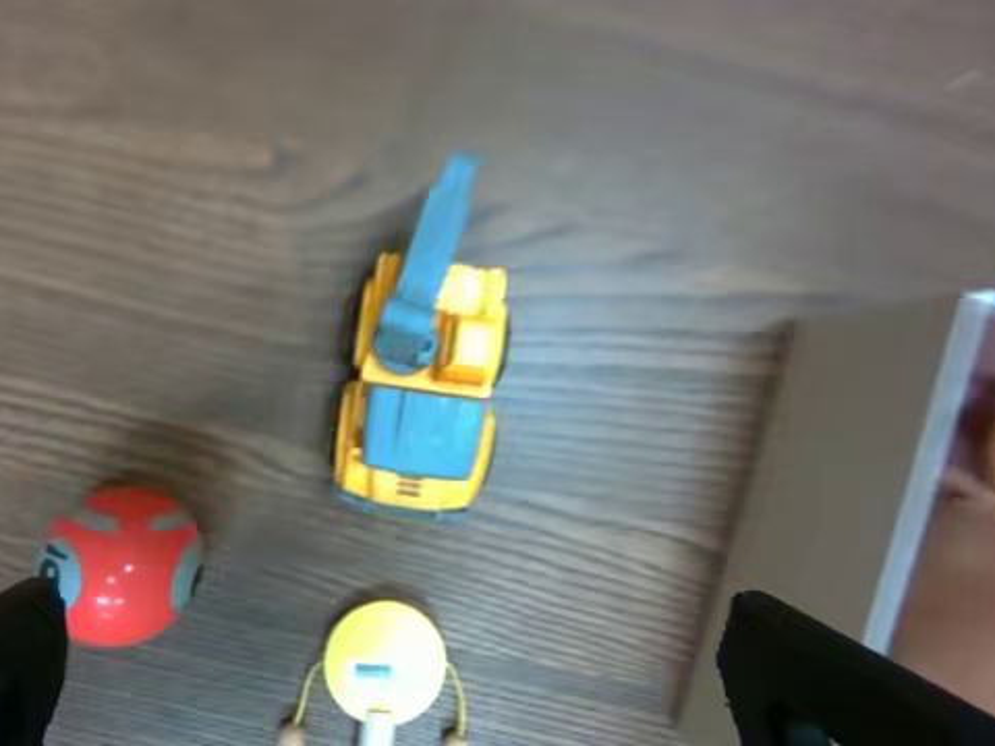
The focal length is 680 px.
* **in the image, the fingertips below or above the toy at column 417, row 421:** below
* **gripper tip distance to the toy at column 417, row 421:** 129 mm
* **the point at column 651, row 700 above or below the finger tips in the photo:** below
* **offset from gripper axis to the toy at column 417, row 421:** right: 6 mm; down: 39 mm
